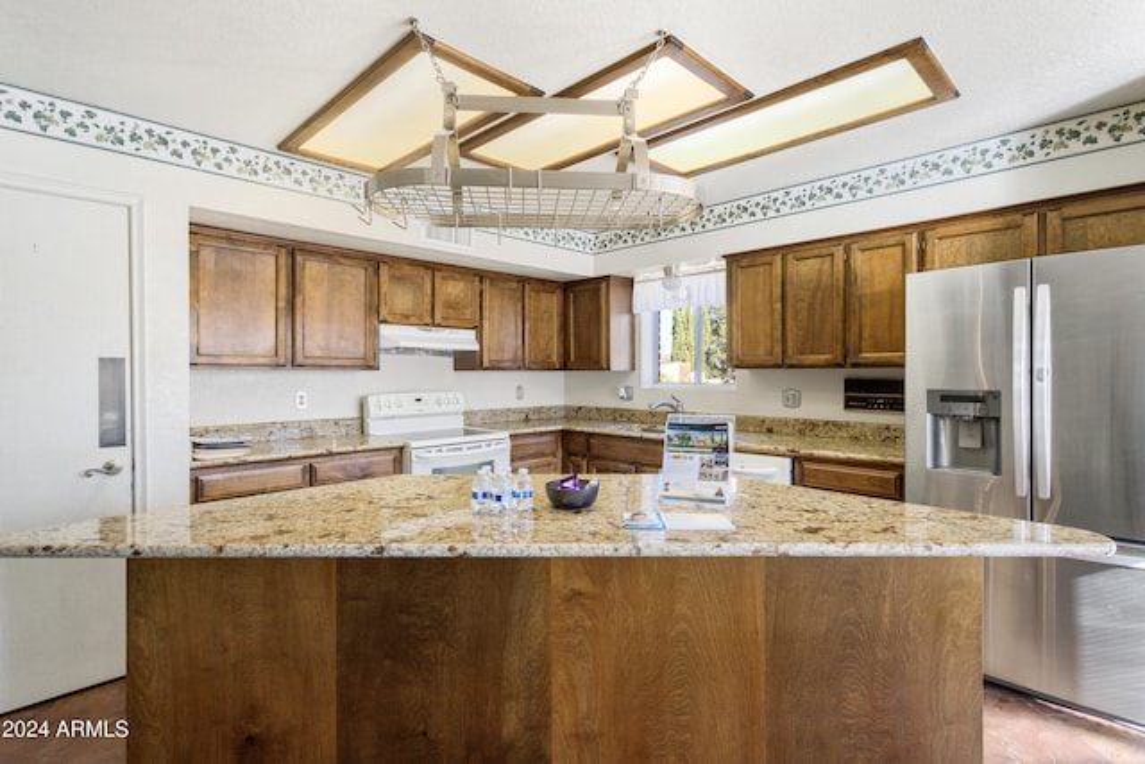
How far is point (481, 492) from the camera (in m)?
1.630
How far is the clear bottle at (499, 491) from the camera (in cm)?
161.6
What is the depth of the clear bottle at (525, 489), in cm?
166.0
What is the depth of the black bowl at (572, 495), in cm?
164.6
